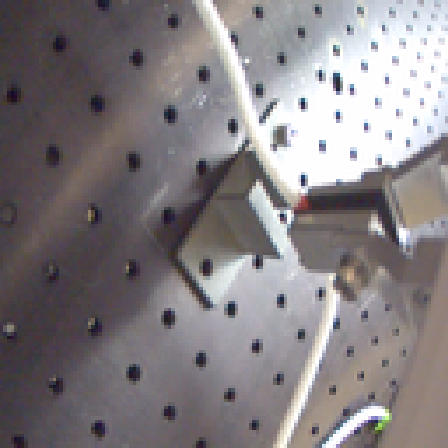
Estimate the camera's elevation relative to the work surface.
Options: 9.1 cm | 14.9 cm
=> 14.9 cm
